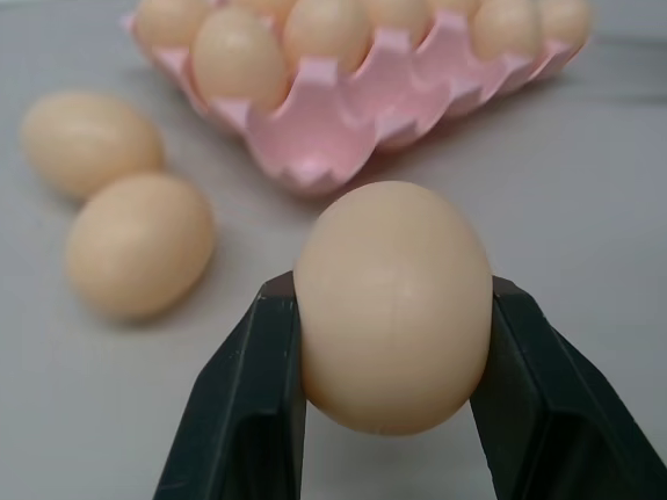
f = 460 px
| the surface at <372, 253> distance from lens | 76 mm. |
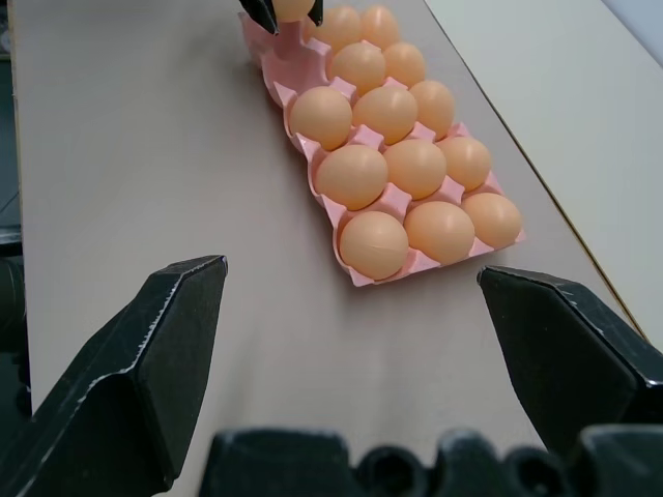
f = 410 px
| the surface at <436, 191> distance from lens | 261 mm. |
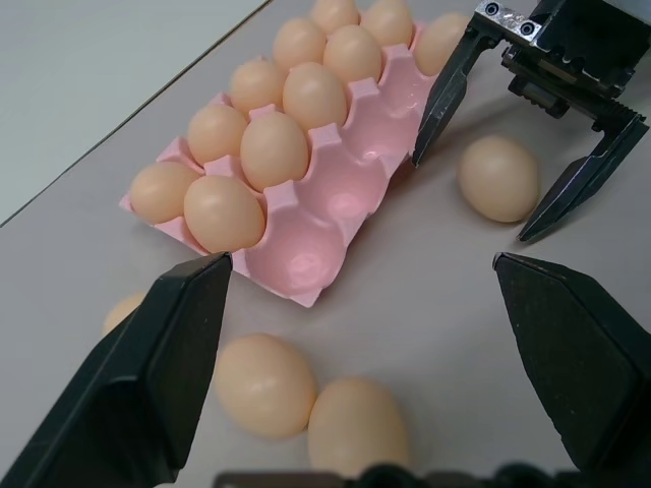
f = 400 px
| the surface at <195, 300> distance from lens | 76 mm. |
